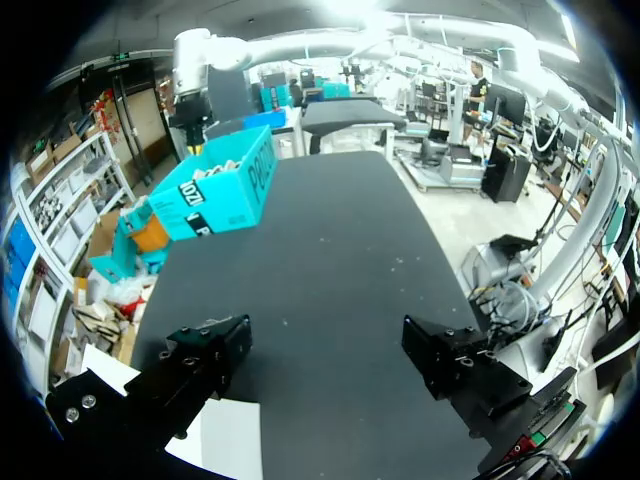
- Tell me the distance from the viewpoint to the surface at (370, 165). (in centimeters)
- Close to 67.7 centimeters.
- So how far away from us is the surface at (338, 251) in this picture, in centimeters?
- Maybe 42.0 centimeters.
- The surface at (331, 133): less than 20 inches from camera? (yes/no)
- No
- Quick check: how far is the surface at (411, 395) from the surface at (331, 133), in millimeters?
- 1384 millimeters or so.
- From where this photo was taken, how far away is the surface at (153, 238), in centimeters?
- It's roughly 122.3 centimeters from the lens.
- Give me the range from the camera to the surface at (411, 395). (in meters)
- About 0.221 meters from the camera.
